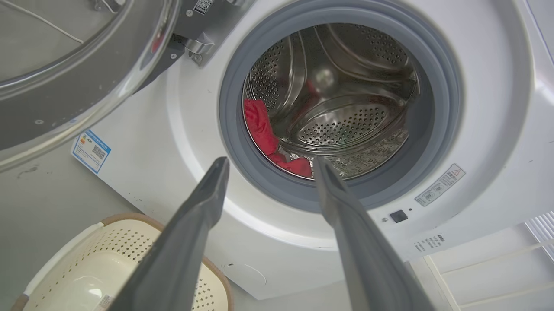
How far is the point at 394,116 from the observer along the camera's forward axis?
68.6cm

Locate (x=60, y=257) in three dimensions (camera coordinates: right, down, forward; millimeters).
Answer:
(-280, 140, 265)

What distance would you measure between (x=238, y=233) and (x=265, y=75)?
48.7 cm

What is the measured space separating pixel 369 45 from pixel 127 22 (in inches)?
23.56

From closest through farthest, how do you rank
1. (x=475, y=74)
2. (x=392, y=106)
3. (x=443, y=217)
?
(x=475, y=74) < (x=443, y=217) < (x=392, y=106)

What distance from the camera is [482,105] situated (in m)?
0.264

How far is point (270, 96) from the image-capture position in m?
0.726

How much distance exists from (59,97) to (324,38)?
59.2 cm

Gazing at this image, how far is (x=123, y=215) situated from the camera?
1.204 feet

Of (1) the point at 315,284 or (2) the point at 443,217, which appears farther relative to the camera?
(1) the point at 315,284

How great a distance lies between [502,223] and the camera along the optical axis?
318mm

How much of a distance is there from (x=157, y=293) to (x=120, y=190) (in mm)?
542

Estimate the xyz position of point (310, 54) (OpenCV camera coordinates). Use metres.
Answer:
(0.101, -0.280, 0.620)

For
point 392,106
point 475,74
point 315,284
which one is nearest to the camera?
point 475,74

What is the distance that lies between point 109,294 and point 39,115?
1.387 ft

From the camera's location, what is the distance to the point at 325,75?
25.53 inches

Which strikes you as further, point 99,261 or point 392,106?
point 392,106

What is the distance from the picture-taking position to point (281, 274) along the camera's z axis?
50.6cm

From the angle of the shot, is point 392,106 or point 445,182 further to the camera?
point 392,106

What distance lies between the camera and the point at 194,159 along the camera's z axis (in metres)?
0.405

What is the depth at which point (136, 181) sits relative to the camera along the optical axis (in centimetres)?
45.2

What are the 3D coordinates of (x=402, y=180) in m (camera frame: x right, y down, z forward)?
(0.203, 0.049, 0.340)

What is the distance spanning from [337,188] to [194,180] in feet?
1.238
